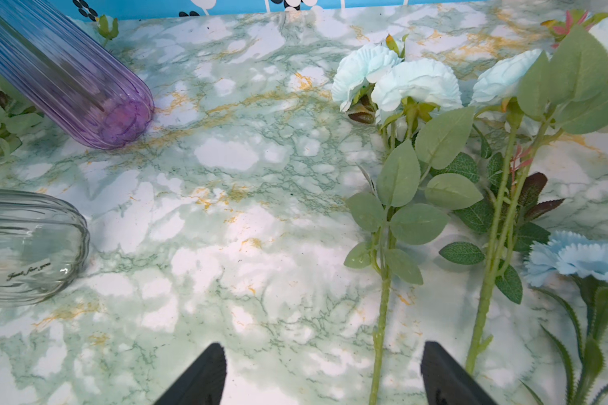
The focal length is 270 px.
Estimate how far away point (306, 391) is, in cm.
20.6
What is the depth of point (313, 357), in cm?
21.4
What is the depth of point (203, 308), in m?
0.24
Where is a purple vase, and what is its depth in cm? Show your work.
Pixel: (33, 44)
Opposite edges: (6, 79), (61, 13)
Size in the image = √((61 − 6)² + (79 − 13)²) = 86 px
Physical size ≈ 8.1 cm
Depth = focal length × physical size / size in the image = 270 × 8.1 / 86 = 25.4 cm
